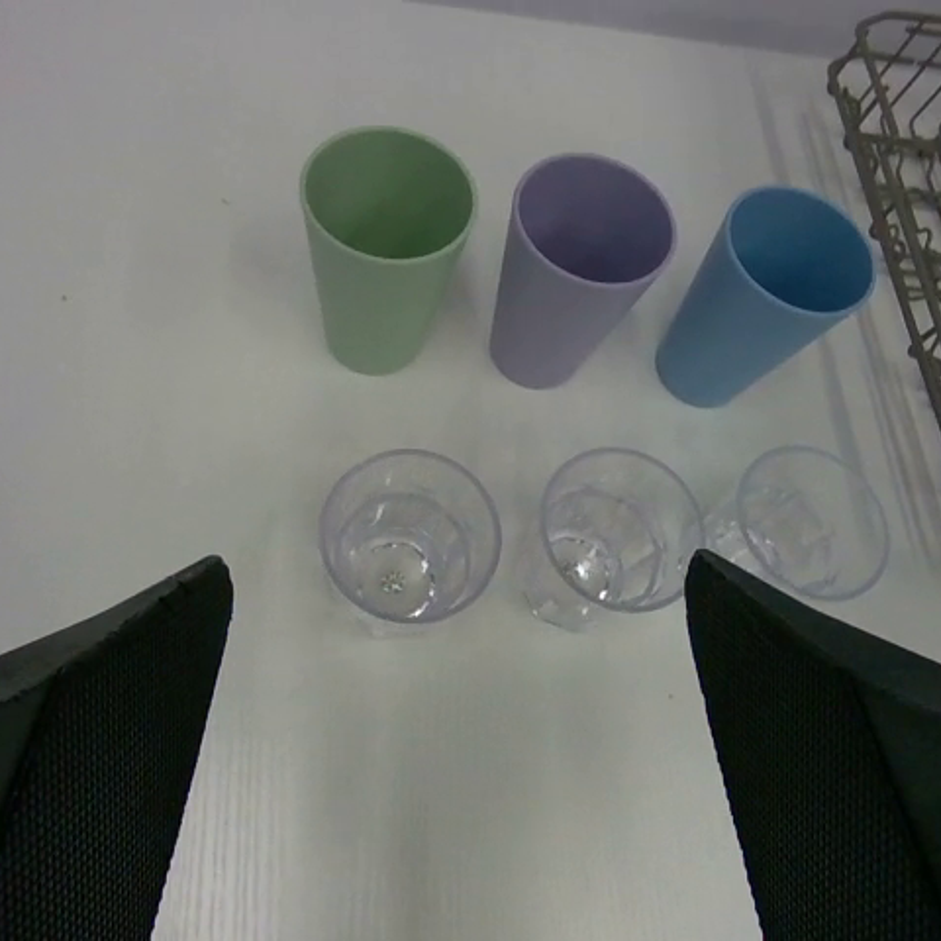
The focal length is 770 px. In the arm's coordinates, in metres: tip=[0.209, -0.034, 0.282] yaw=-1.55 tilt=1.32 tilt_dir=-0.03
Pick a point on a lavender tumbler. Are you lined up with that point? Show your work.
Lavender tumbler: at (591, 240)
Spot straight below the gripper: (367, 734)
Error right in the image ≈ 0.113 m
Error up in the image ≈ 0.267 m
Image right, in the arm's axes = (cos(yaw), sin(yaw)) = (cos(-1.55), sin(-1.55)) = (0.021, -1.000)
Image up, in the arm's axes = (-sin(yaw), cos(yaw)) = (1.000, 0.021)
Move = error right · image right + error up · image up = 0.113 · (0.021, -1.000) + 0.267 · (1.000, 0.021) = (0.269, -0.107) m
New position = tip + move = (0.209, -0.034) + (0.269, -0.107) = (0.478, -0.141) m
Distance to move = √(0.269² + (-0.107)²) = 0.289 m
Lined up (within 0.02 m)? 0.289 ≥ 0.02, so no
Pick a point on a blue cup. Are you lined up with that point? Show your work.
Blue cup: at (787, 269)
Spot straight below the gripper: (367, 734)
Error right in the image ≈ 0.233 m
Error up in the image ≈ 0.258 m
Image right, in the arm's axes = (cos(yaw), sin(yaw)) = (cos(-1.55), sin(-1.55)) = (0.021, -1.000)
Image up, in the arm's axes = (-sin(yaw), cos(yaw)) = (1.000, 0.021)
Move = error right · image right + error up · image up = 0.233 · (0.021, -1.000) + 0.258 · (1.000, 0.021) = (0.263, -0.228) m
New position = tip + move = (0.209, -0.034) + (0.263, -0.228) = (0.472, -0.262) m
Distance to move = √(0.263² + (-0.228)²) = 0.348 m
Lined up (within 0.02 m)? 0.348 ≥ 0.02, so no
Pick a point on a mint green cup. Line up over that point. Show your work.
Mint green cup: at (385, 195)
Spot straight below the gripper: (367, 734)
Error right in the image ≈ -0.008 m, after correcting for the viewing angle (in raw pixels, the point is right of the landing spot)
Error up in the image ≈ 0.271 m
Image right, in the arm's axes = (cos(yaw), sin(yaw)) = (cos(-1.55), sin(-1.55)) = (0.021, -1.000)
Image up, in the arm's axes = (-sin(yaw), cos(yaw)) = (1.000, 0.021)
Move = error right · image right + error up · image up = -0.008 · (0.021, -1.000) + 0.271 · (1.000, 0.021) = (0.271, 0.014) m
New position = tip + move = (0.209, -0.034) + (0.271, 0.014) = (0.480, -0.020) m
Distance to move = √(0.271² + 0.014²) = 0.271 m
Lined up before moving (within 0.02 m)? 0.271 ≥ 0.02, so no
